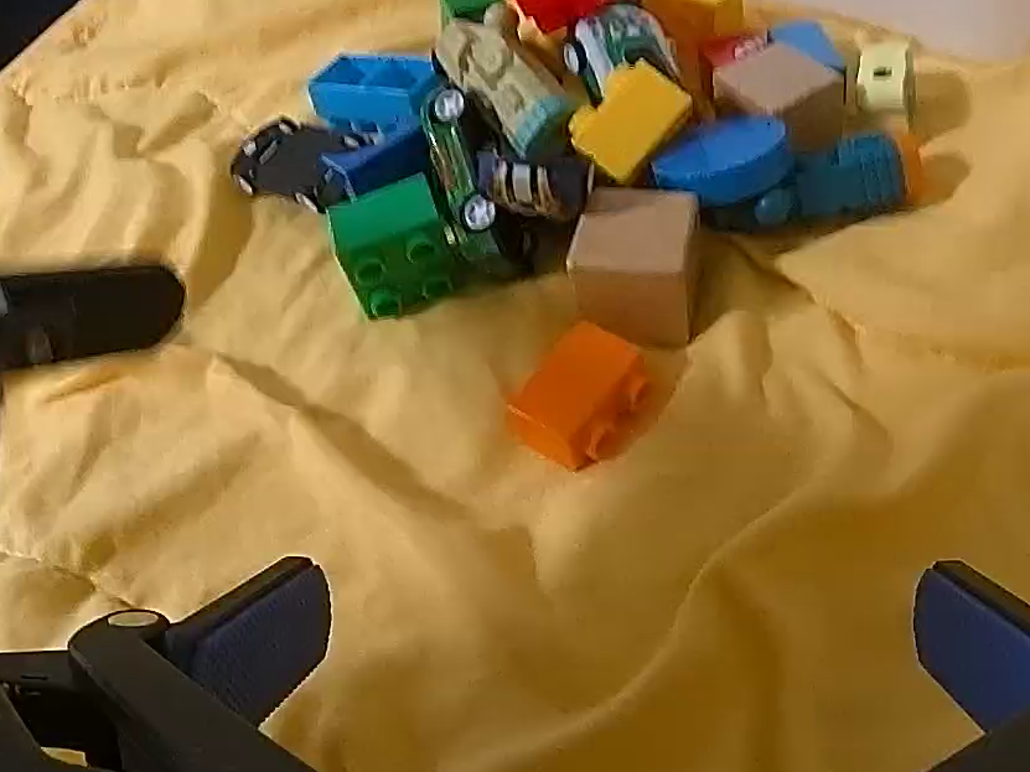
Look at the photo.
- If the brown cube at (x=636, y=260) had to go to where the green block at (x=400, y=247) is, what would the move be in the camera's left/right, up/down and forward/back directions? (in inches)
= 2.6 to the left, 0.3 up and 0.9 forward
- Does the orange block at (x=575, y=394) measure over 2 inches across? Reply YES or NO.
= NO
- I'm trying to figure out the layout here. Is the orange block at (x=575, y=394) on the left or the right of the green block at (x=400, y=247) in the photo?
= right
